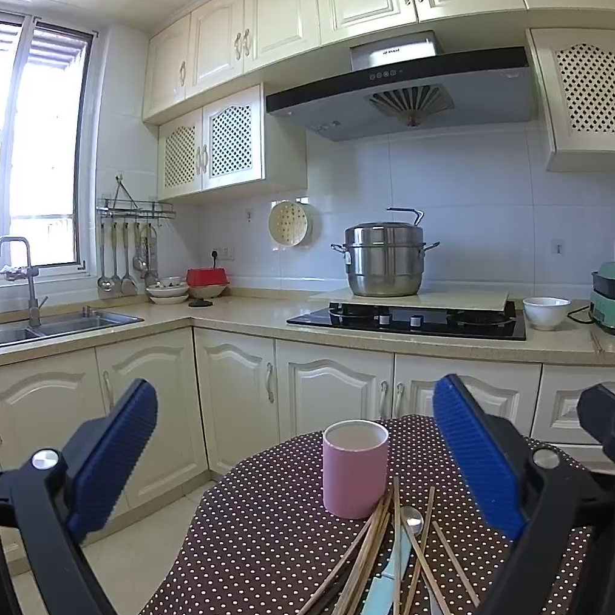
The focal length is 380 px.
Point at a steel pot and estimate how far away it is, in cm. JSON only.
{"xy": [384, 262], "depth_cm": 123.9}
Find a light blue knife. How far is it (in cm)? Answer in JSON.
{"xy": [377, 590], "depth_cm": 25.4}
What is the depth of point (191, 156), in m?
1.82
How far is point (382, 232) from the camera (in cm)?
122.9
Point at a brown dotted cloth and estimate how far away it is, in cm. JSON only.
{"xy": [254, 553], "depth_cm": 30.9}
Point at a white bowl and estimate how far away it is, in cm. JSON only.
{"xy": [545, 311], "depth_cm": 92.1}
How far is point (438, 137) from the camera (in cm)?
142.2
